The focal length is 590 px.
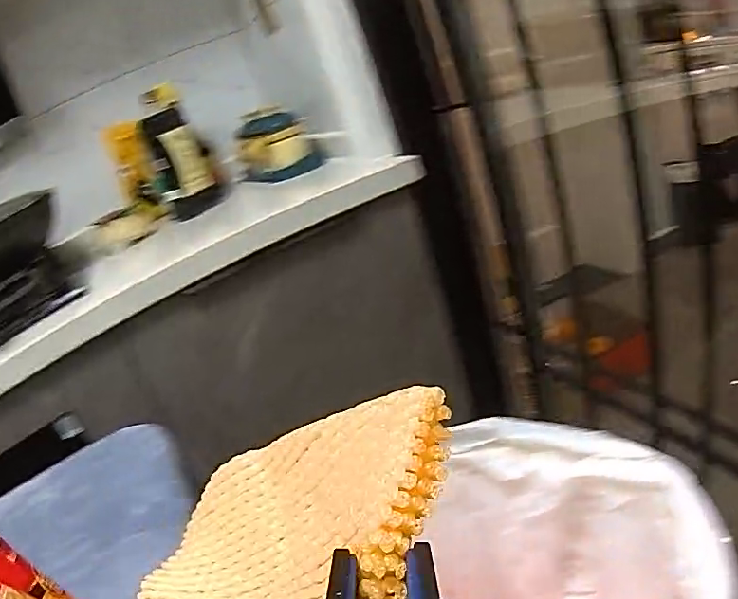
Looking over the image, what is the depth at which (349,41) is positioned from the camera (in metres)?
0.915

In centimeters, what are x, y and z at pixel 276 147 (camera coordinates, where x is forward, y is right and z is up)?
(109.6, -17.4, 29.6)

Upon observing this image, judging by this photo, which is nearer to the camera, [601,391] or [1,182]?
[601,391]

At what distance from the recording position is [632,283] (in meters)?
0.689

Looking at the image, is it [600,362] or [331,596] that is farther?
[600,362]

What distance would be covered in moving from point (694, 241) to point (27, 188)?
1273mm

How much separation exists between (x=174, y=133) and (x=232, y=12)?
1.525ft

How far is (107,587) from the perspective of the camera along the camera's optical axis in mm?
336

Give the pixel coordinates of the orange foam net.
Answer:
(304, 534)

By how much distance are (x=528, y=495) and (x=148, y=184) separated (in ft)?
3.741

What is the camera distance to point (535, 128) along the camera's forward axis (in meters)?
0.734

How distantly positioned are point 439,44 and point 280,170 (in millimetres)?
394

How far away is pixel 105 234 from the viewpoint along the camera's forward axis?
1.049 metres

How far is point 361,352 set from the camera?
0.981m

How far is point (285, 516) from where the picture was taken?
0.147 meters

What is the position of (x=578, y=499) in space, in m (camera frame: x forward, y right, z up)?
(0.321, 0.126, -0.116)

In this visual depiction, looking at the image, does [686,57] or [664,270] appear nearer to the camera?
[686,57]

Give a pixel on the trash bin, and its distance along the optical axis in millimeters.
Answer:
(664, 545), 270 millimeters

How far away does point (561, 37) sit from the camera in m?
0.613
